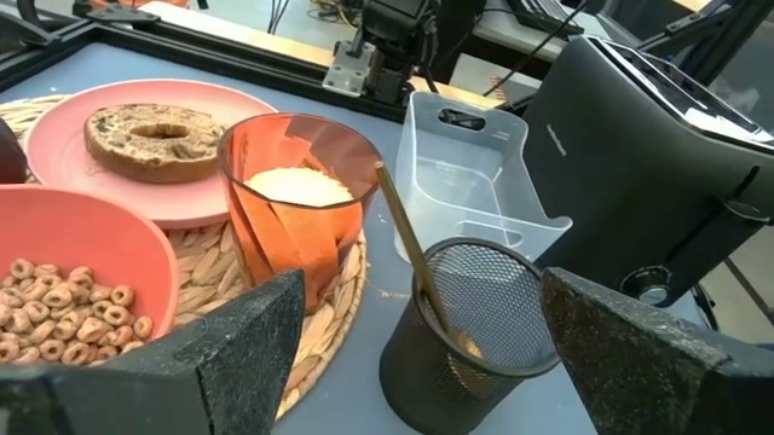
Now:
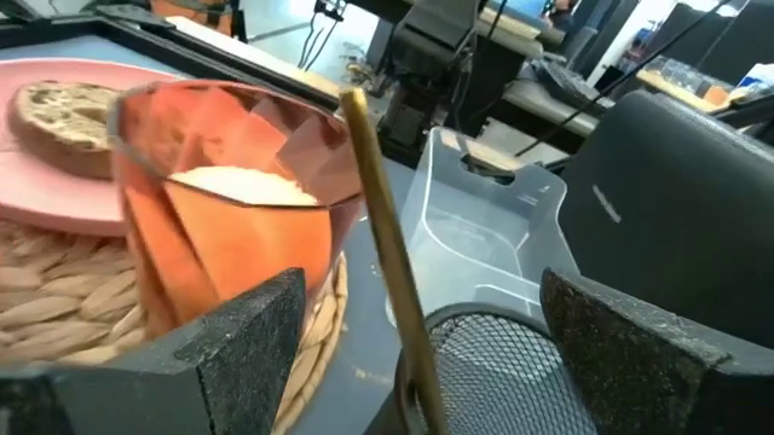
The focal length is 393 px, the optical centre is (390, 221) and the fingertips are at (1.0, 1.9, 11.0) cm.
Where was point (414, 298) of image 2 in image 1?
[415, 242]
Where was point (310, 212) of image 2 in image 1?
[348, 205]
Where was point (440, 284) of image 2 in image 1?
[433, 225]
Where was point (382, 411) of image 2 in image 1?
[406, 312]
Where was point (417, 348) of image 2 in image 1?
[422, 272]
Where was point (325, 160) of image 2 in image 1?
[343, 150]
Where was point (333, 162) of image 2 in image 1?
[349, 150]
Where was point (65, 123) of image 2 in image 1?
[132, 145]
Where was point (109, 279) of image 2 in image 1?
[202, 257]
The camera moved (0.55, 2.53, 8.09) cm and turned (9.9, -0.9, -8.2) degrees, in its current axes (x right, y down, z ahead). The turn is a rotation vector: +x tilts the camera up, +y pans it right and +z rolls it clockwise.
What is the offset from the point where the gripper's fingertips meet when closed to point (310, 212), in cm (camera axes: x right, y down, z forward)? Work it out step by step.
In image 1: (348, 205)
Lens distortion: small
With the camera's turn undone = (348, 205) rotated by (-9.9, 0.9, 8.2) degrees = (352, 268)
Shift in y = 268 − 212 = 56 px
Pixels from centre = 268 − 221 = 47 px
Depth = (focal length × move down − pixels from centre × move ahead) ÷ shift = (393 × 2.53 − 47 × 8.09) ÷ 56 = (994.29 − 380.23) ÷ 56 = 614.06 ÷ 56 = 11.0 cm
Right of the camera = (x − centre x) × depth ÷ focal length = (310 − 390) × 11.0 ÷ 393 = -2.2 cm
Down from the camera = (y − centre y) × depth ÷ focal length = (212 − 221) × 11.0 ÷ 393 = -0.3 cm
Offset = (right, down, depth) − fingertips = (-2.2, -0.3, 11.0) − (1.0, 1.9, 11.0) = (-3.2, -2.2, 0.0) cm
Between the fingers? no
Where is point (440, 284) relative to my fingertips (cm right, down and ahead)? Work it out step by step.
In image 1: (433, 225)
Lens distortion: small
With the camera's turn undone = (433, 225) rotated by (-9.9, 0.9, 8.2) degrees = (434, 300)
Shift in y = 300 − 284 = 16 px
Pixels from centre = 300 − 221 = 79 px
Depth = (focal length × move down − pixels from centre × move ahead) ÷ shift = (393 × 2.53 − 79 × 8.09) ÷ 16 = (994.29 − 639.11) ÷ 16 = 355.18 ÷ 16 = 22.2 cm
Right of the camera = (x − centre x) × depth ÷ focal length = (440 − 390) × 22.2 ÷ 393 = 2.8 cm
Down from the camera = (y − centre y) × depth ÷ focal length = (284 − 221) × 22.2 ÷ 393 = 3.6 cm
Offset = (right, down, depth) − fingertips = (2.8, 3.6, 22.2) − (1.0, 1.9, 11.0) = (1.8, 1.7, 11.2) cm
Between the fingers? no
